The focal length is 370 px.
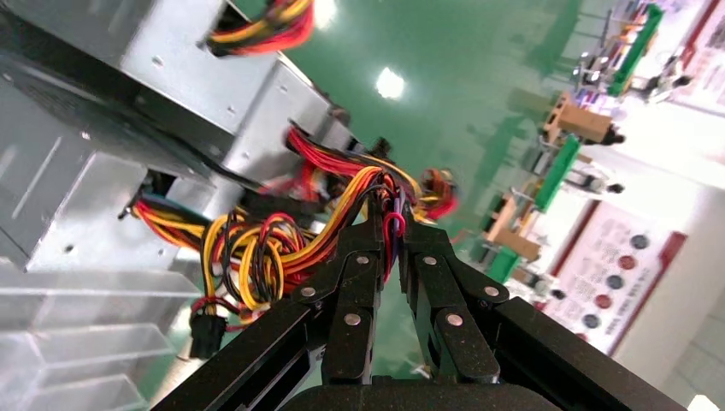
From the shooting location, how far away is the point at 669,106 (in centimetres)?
512.3

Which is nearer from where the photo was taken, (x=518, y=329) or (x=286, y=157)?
(x=518, y=329)

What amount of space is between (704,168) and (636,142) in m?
0.843

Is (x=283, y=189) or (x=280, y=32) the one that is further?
(x=283, y=189)

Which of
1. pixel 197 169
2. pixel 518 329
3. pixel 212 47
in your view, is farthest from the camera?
pixel 197 169

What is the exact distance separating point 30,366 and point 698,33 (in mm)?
7180

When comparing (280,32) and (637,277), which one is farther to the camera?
(637,277)

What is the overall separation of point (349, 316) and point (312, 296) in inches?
0.57

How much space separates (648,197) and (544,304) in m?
2.069

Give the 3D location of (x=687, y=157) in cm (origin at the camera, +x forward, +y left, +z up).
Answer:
(500.3, -436.7, 70.6)

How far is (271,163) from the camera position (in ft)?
0.927

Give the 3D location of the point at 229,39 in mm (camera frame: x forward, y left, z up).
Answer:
(211, 77, 96)

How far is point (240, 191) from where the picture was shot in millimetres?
272

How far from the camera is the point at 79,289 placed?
1.097 feet

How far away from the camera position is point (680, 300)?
4.920m

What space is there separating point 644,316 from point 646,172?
6.547 feet

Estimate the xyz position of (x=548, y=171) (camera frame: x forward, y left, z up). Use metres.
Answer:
(5.042, -2.482, 0.509)

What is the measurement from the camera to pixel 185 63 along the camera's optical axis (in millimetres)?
204

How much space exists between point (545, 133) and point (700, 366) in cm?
352.7

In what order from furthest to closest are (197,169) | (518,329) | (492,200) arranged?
1. (492,200)
2. (197,169)
3. (518,329)

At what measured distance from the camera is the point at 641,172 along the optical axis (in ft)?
17.046

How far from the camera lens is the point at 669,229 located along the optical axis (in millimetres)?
5032

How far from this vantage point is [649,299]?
5081 millimetres
